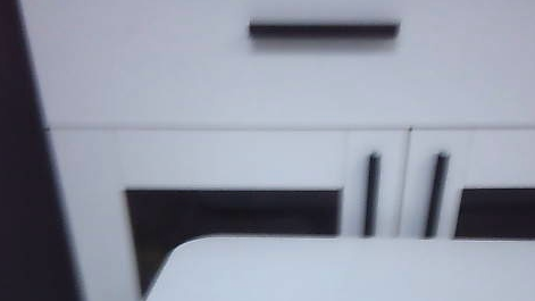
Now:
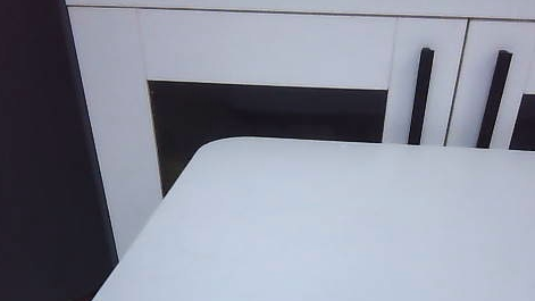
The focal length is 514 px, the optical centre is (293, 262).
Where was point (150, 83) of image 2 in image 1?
[126, 192]
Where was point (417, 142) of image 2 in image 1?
[372, 232]
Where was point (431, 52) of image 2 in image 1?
[378, 157]
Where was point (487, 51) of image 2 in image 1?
[428, 155]
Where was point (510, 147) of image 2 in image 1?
[456, 234]
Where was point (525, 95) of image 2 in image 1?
[464, 190]
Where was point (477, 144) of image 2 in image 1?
[426, 232]
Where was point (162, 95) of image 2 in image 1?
[138, 201]
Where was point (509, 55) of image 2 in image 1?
[447, 157]
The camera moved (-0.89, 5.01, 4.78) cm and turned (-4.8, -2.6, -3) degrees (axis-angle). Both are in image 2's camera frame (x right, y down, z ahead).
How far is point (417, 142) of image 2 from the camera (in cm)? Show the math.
In image 1: (372, 232)
Lens distortion: small
Without the rotation = (372, 232) rotated by (4.8, 2.6, 3) degrees = (399, 193)
Parallax in y = 193 − 142 = 51 px
Pixels from centre = 193 − 262 = -69 px
Depth = (focal length × move down − pixels from centre × move ahead) / parallax = (514 × 5.01 − (-69) × 4.78) / 51 = (2575.14 − (-329.82)) / 51 = 2904.96 / 51 = 57.0 cm
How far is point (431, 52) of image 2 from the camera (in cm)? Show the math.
In image 1: (378, 157)
Lens distortion: small
Without the rotation = (378, 157) rotated by (4.8, 2.6, 3) degrees = (411, 116)
Parallax in y = 116 − 52 = 64 px
Pixels from centre = 116 − 262 = -146 px
Depth = (focal length × move down − pixels from centre × move ahead) / parallax = (514 × 5.01 − (-146) × 4.78) / 64 = (2575.14 − (-697.88)) / 64 = 3273.02 / 64 = 51.1 cm
